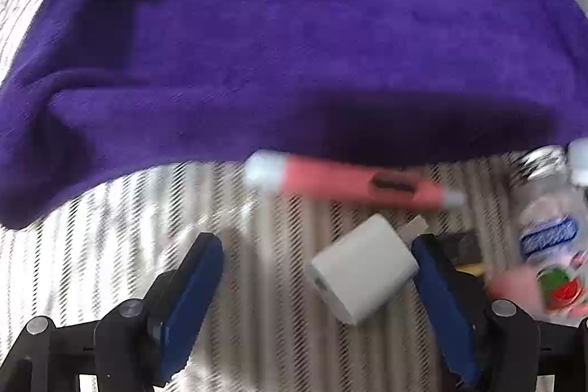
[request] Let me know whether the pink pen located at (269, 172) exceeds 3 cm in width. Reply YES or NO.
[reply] NO.
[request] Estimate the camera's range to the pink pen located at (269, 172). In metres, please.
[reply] About 0.124 m.
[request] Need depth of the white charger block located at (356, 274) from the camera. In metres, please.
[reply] About 0.100 m.
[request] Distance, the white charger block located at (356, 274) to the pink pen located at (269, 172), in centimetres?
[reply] About 4.8 cm.
